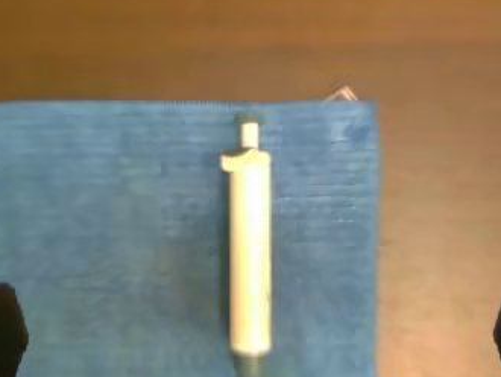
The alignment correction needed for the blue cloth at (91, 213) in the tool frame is 118 mm left and 122 mm down.
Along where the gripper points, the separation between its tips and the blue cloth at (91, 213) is 194 mm.
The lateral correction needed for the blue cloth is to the left.
